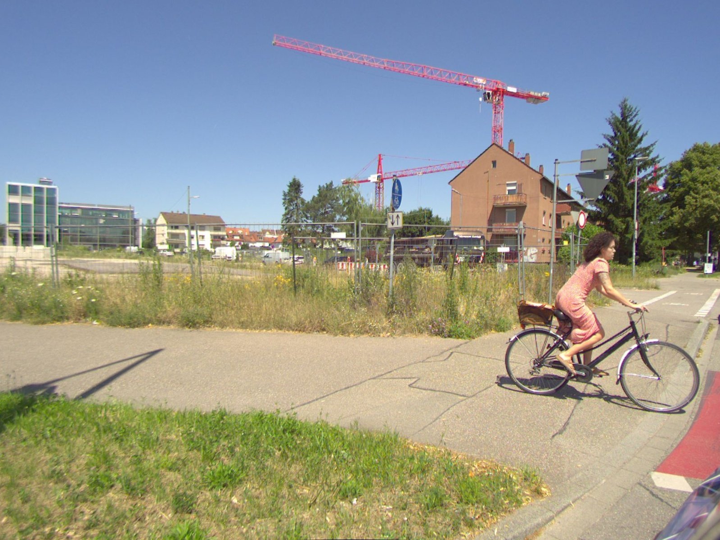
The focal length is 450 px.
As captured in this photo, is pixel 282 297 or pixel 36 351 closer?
pixel 36 351

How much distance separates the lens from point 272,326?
318 inches

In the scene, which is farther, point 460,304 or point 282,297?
point 282,297

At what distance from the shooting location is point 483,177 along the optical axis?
47714mm

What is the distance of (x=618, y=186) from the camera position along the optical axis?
4828 cm

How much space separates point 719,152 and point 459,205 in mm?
43131

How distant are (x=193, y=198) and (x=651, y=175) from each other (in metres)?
52.4

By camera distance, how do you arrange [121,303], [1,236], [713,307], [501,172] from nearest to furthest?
[121,303] < [1,236] < [713,307] < [501,172]

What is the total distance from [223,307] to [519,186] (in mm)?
42903

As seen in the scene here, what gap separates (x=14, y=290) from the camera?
345 inches

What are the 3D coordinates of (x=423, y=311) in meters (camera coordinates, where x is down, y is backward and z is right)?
(0.77, -8.68, 1.23)

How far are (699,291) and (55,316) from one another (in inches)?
1046

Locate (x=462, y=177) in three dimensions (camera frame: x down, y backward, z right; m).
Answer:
(-9.82, -48.97, 11.26)

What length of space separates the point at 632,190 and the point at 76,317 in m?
55.0

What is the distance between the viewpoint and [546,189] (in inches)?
1793

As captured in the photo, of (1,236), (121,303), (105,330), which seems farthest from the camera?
(1,236)

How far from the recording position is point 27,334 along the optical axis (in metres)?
7.61

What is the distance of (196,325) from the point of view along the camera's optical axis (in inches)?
324

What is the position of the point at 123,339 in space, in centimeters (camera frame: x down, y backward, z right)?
(107, -712, -379)

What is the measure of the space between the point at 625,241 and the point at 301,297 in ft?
162

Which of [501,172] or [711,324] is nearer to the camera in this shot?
[711,324]

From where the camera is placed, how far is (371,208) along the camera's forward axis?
72.2 metres

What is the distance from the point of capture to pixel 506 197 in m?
45.3
